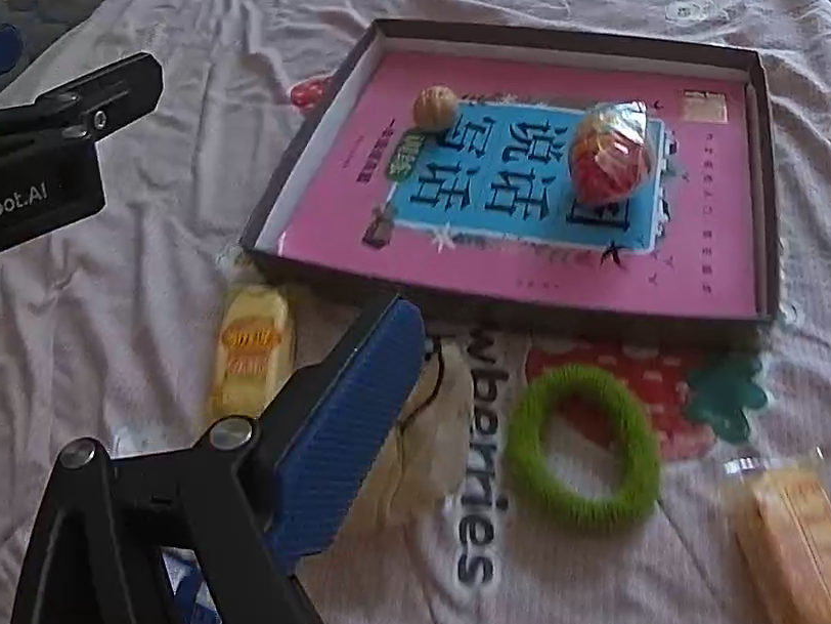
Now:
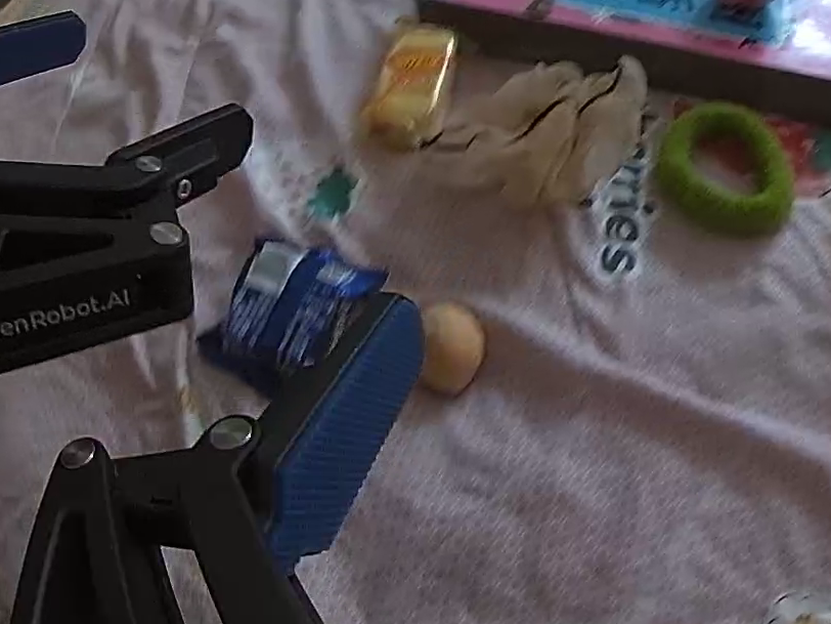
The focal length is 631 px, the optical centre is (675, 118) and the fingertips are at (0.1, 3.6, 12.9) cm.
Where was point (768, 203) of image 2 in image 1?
[627, 507]
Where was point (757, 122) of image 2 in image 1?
[618, 385]
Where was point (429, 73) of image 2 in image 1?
[261, 354]
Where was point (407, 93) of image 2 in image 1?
[242, 382]
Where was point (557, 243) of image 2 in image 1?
[412, 553]
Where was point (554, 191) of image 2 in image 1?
[391, 517]
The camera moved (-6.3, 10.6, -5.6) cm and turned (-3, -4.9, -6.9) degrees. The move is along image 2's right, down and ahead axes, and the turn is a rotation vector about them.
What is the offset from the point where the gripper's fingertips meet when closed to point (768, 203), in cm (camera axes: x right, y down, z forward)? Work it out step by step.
In image 1: (627, 507)
Lens distortion: too large to triangulate
Estimated depth ≈ 29.2 cm
Right of the camera = (x − centre x) × depth / focal length = (768 − 675) × 29.2 / 631 = 4.3 cm
Down from the camera = (y − centre y) × depth / focal length = (203 − 118) × 29.2 / 631 = 3.9 cm
Offset = (right, down, depth) − fingertips = (4.3, 3.9, 29.2) − (0.1, 3.6, 12.9) = (4.2, 0.3, 16.3) cm
If I closed now, would that point be between the fingertips? no
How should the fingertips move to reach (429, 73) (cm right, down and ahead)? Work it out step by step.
In image 1: (261, 354)
Lens distortion: too large to triangulate
Estimated depth ≈ 33.1 cm
Right of the camera ≈ -13.7 cm
Down from the camera ≈ -2.5 cm
Offset = (right, down, depth) − fingertips = (-13.7, -2.5, 33.1) − (0.1, 3.6, 12.9) = (-13.8, -6.1, 20.2) cm
If I closed now, would that point be between the fingertips? no
